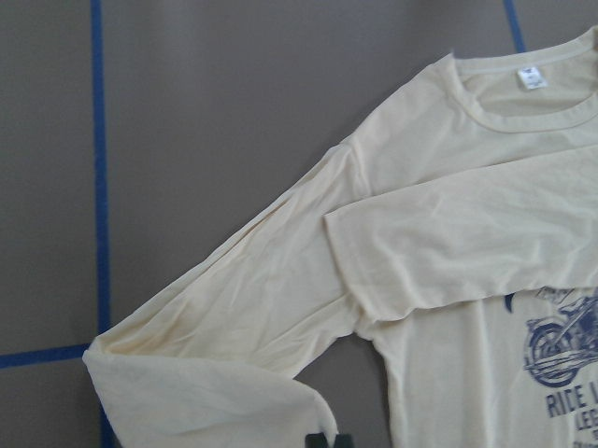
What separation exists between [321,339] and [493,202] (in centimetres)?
19.4

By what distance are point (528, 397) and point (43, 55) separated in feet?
1.659

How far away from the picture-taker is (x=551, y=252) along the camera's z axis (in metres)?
0.376

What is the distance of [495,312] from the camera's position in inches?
14.12

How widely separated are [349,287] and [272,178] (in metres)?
0.115

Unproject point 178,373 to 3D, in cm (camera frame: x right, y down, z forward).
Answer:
(-7.4, 9.1, 26.7)

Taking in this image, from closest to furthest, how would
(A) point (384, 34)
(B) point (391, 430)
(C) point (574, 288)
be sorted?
(B) point (391, 430), (C) point (574, 288), (A) point (384, 34)

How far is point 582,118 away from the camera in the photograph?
0.409m

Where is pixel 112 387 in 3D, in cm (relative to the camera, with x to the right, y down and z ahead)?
(-12.1, 10.5, 28.2)

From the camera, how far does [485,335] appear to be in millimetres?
353

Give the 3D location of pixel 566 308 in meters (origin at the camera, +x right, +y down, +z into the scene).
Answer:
(0.224, 0.069, 0.363)

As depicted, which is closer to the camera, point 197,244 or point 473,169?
point 197,244

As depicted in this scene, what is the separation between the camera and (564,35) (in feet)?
1.400

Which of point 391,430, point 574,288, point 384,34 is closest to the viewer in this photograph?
point 391,430

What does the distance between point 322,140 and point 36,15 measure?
0.944 feet

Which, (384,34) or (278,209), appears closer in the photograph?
(278,209)

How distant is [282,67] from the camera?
1.315 ft

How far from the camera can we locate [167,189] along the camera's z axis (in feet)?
1.215

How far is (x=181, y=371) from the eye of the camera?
26.7 cm

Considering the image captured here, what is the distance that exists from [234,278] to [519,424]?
0.826ft

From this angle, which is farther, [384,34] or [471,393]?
[384,34]

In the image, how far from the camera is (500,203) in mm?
385

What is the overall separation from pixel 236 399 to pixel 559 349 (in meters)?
0.269
